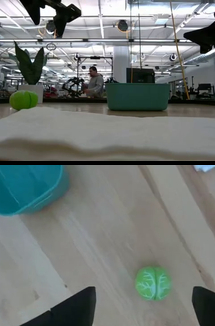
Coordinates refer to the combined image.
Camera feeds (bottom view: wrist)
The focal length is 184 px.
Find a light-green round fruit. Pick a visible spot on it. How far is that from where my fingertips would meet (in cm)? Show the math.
Where the fingertips would meet: pixel (146, 296), depth: about 11.0 cm
Light-green round fruit: pixel (152, 283), depth: about 24.8 cm
Ahead = object depth - fingertip depth = 24.8 - 11.0 = 13.8 cm
Right of the fingertips: about 2.2 cm
Down from the fingertips: about 0.6 cm
Distance = sqrt(ahead^2 + right^2 + down^2) = sqrt(13.8^2 + 2.2^2 + 0.6^2) = 14.0 cm
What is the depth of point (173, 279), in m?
0.288
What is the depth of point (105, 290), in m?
0.288
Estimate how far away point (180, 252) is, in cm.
28.1
